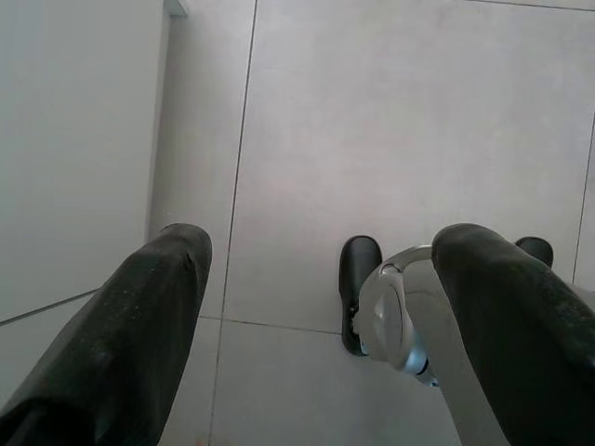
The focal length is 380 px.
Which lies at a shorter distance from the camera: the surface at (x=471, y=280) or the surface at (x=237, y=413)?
the surface at (x=471, y=280)
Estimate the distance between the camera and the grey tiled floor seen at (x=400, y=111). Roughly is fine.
approximately 0.62 m
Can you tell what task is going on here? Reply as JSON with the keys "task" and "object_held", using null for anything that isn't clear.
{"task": null, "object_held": null}
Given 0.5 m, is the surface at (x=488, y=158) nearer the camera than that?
no
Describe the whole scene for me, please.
The camera looks down at a pale grey tiled floor with thin dark lines between the tiles, and two dark gripper fingers reach in from the lower left and lower right. Between them, towards the right, are black shoes and a light grey or white object with a curved, ring-like top. A plain white panel or piece of furniture fills the left side.
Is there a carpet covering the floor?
No, the floor is bare tile.
